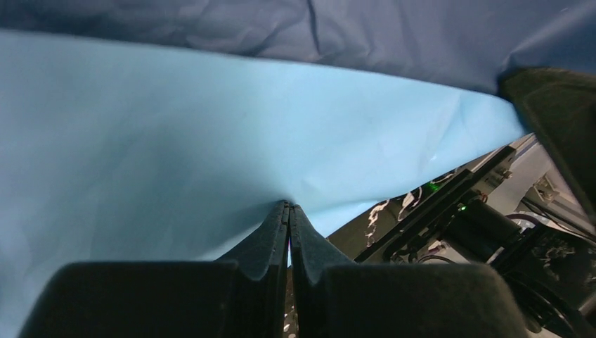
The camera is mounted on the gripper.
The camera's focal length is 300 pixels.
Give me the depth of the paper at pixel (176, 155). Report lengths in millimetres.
111 millimetres
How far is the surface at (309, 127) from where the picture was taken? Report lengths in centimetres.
13.6 centimetres
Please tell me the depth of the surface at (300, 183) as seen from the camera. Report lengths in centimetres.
14.9 centimetres
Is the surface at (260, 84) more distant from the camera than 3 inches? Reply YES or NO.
YES
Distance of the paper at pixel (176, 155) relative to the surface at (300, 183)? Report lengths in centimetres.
6.1 centimetres
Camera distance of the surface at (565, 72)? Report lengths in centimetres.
13.7 centimetres
